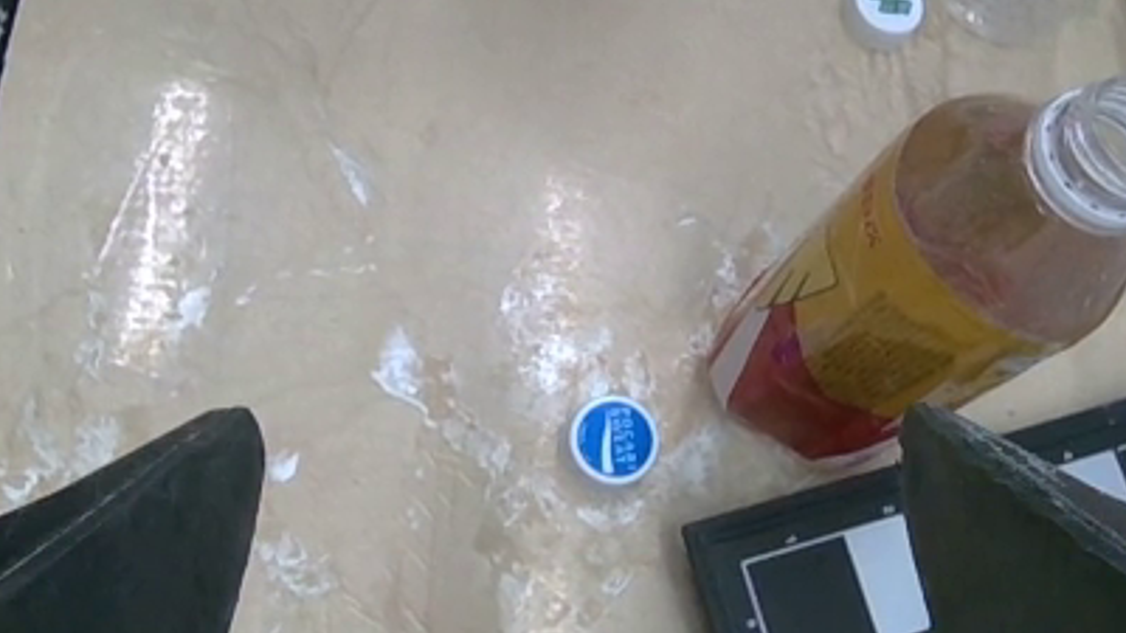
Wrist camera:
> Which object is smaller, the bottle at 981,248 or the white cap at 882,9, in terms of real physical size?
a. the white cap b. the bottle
a
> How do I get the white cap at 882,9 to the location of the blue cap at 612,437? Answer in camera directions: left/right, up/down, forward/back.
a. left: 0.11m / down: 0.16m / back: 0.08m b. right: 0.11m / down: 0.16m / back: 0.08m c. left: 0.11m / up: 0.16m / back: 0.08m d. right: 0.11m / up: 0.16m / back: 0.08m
a
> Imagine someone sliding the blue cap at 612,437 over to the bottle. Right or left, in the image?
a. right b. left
a
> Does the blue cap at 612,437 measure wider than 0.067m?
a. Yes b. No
b
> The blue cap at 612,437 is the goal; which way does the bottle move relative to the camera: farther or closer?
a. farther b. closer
a
